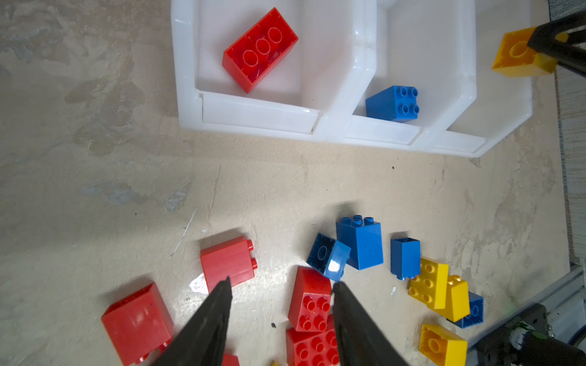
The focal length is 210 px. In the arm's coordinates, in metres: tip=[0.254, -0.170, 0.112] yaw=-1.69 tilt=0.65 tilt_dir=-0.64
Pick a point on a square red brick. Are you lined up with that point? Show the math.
Square red brick: pixel (226, 261)
Spot straight below the gripper: (245, 251)
Gap right in the picture ≈ -0.015 m
Gap up in the picture ≈ -0.007 m
Picture right, in the arm's axes = (cos(yaw), sin(yaw)) = (cos(-1.69), sin(-1.69)) = (-0.119, -0.993)
Picture up, in the arm's axes = (-sin(yaw), cos(yaw)) = (0.993, -0.119)
Move = gap right * picture right + gap up * picture up = -0.015 * (-0.119, -0.993) + (-0.007) * (0.993, -0.119) = (-0.005, 0.016) m
Target = tip + move = (0.254, -0.170) + (-0.005, 0.016) = (0.249, -0.154) m
Length of the move = sqrt((-0.005)^2 + 0.016^2) = 0.017 m
Lined up (within 0.02 m)? 0.017 < 0.02, so yes
